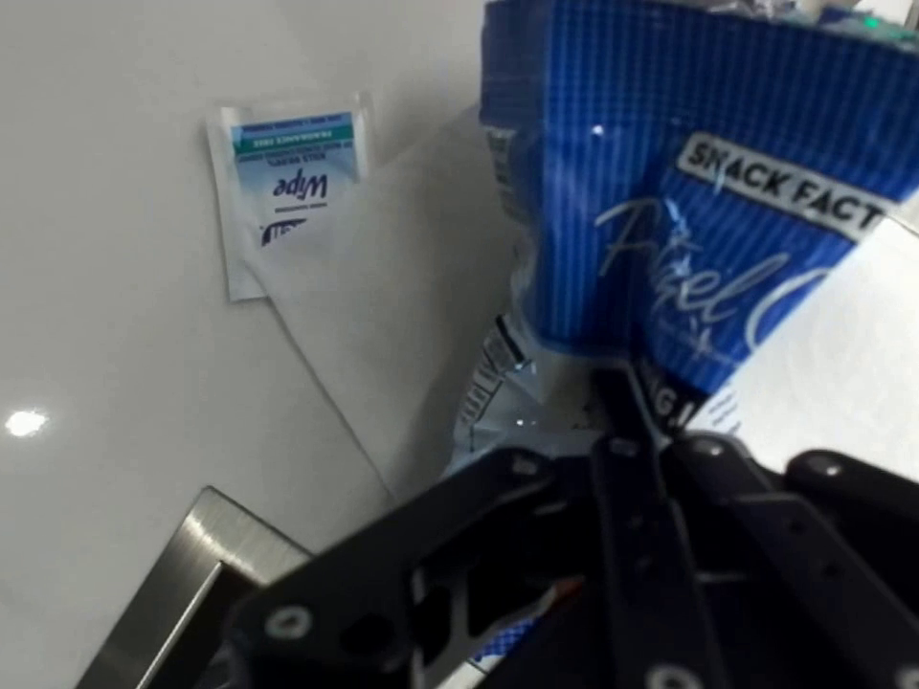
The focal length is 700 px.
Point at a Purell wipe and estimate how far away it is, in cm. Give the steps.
Position in the image: (287, 142)
Opposite edges: (219, 203), (350, 188)
Size in pixels = √((350 - 219)² + (203 - 188)²) = 132 px
Actual size ≈ 4.1 cm
Distance from the camera = focal length × actual size / size in pixels = 700 × 4.1 / 132 = 21.7 cm
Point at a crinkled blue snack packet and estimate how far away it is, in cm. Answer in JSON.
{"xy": [717, 137], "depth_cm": 11.6}
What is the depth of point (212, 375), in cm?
22.0
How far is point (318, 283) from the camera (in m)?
0.217
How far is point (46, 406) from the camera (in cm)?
22.3
